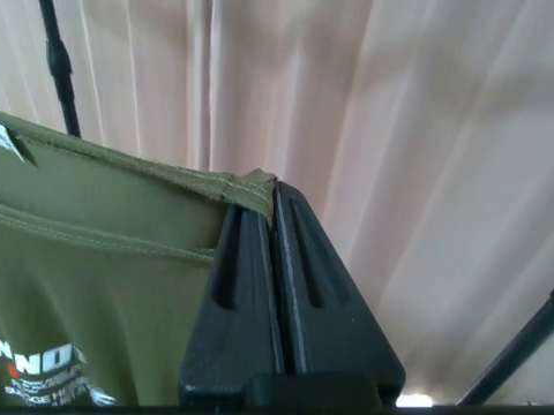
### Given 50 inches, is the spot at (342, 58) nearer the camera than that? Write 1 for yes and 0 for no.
1

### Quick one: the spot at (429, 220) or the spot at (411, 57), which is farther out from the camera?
spot at (429, 220)

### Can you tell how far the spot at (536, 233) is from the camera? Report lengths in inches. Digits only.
26.2

